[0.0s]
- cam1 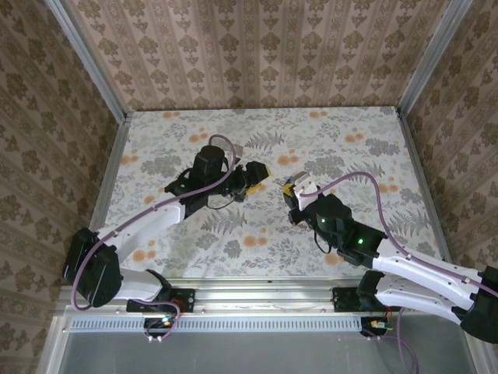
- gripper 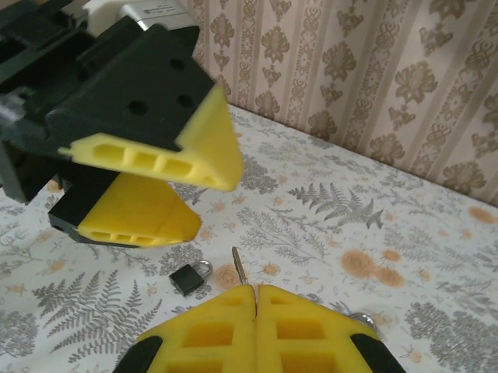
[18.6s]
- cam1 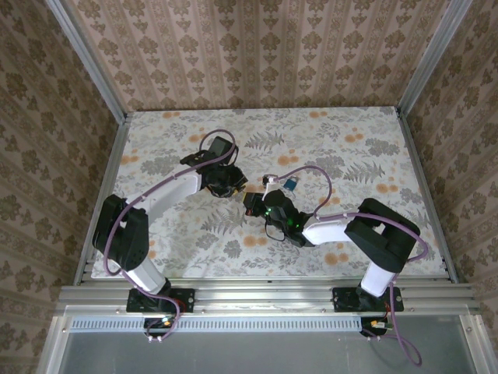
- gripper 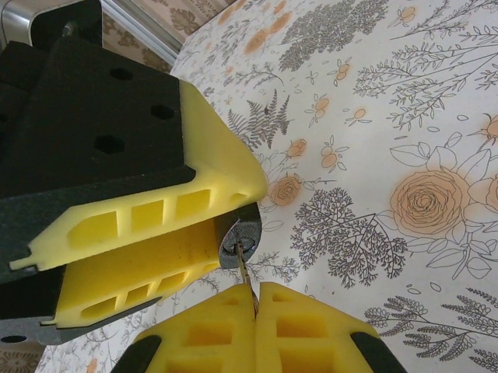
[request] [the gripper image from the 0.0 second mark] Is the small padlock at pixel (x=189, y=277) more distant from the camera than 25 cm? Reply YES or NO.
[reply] YES
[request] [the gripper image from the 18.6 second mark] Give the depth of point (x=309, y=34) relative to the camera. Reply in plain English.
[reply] The distance between the lens and point (x=309, y=34) is 32.6 cm.
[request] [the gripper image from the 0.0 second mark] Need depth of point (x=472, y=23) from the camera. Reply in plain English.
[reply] In camera coordinates, point (x=472, y=23) has a depth of 44.4 cm.
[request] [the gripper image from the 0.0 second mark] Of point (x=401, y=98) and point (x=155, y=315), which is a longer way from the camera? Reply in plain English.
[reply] Comparing point (x=401, y=98) with point (x=155, y=315), the object at greater depth is point (x=401, y=98).
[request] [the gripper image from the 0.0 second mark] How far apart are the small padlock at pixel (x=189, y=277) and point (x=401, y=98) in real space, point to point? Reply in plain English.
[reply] The direct distance between the small padlock at pixel (x=189, y=277) and point (x=401, y=98) works out to 47.4 cm.
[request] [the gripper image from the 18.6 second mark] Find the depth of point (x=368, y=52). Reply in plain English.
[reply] In camera coordinates, point (x=368, y=52) has a depth of 25.1 cm.
